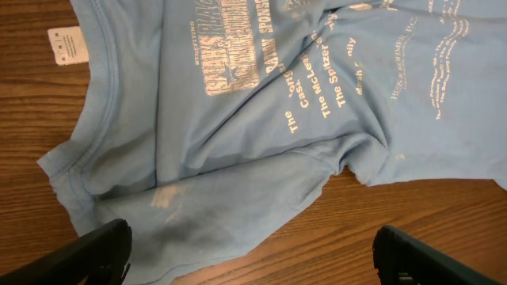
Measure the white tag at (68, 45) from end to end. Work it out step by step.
Physical size ≈ 2.7 cm
Opposite edges: (65, 27), (71, 63)
Size in the image = √((71 − 65)² + (63 − 27)²) = 36 px
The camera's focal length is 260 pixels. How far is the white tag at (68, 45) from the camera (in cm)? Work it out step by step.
Depth = focal length × physical size ÷ size in the image = 260 × 2.7 ÷ 36 = 19.5 cm
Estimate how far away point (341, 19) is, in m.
0.252
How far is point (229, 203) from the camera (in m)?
0.238
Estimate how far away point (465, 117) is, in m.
0.313
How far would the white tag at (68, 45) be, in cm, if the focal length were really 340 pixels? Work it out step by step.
Depth = focal length × physical size ÷ size in the image = 340 × 2.7 ÷ 36 = 25.5 cm
